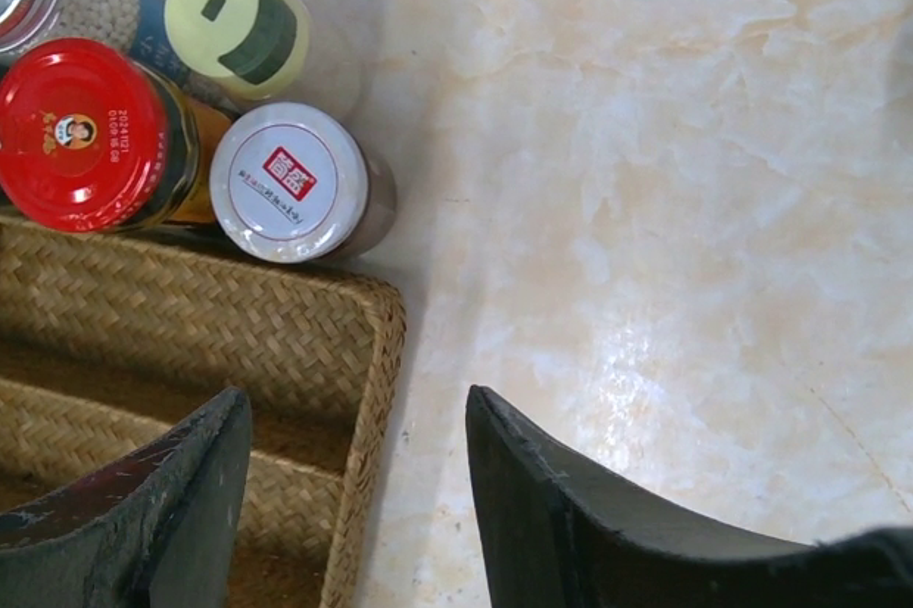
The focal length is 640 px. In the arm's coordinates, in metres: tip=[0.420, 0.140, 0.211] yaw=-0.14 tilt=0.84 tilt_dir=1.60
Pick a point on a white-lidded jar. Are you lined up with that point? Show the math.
White-lidded jar: at (302, 183)
Spot straight below the gripper: (431, 336)
Error right in the image ≈ -0.041 m
Error up in the image ≈ 0.066 m
Image right, in the arm's axes = (cos(yaw), sin(yaw)) = (cos(-0.14), sin(-0.14)) = (0.990, -0.140)
Image up, in the arm's axes = (-sin(yaw), cos(yaw)) = (0.140, 0.990)
Move = error right × image right + error up × image up = -0.041 × (0.990, -0.140) + 0.066 × (0.140, 0.990) = (-0.031, 0.071) m
Goal = tip + move = (0.420, 0.140) + (-0.031, 0.071) = (0.389, 0.211) m
Length of the move = √((-0.031)² + 0.071²) = 0.077 m
Lined up (within 0.02 m)? 0.077 ≥ 0.02, so no
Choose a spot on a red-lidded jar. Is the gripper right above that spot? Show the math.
Red-lidded jar: at (102, 142)
Spot straight below the gripper: (431, 336)
Error right in the image ≈ -0.098 m
Error up in the image ≈ 0.075 m
Image right, in the arm's axes = (cos(yaw), sin(yaw)) = (cos(-0.14), sin(-0.14)) = (0.990, -0.140)
Image up, in the arm's axes = (-sin(yaw), cos(yaw)) = (0.140, 0.990)
Move = error right × image right + error up × image up = -0.098 × (0.990, -0.140) + 0.075 × (0.140, 0.990) = (-0.087, 0.088) m
Goal = tip + move = (0.420, 0.140) + (-0.087, 0.088) = (0.333, 0.228) m
Length of the move = √((-0.087)² + 0.088²) = 0.124 m
Lined up (within 0.02 m)? 0.124 ≥ 0.02, so no
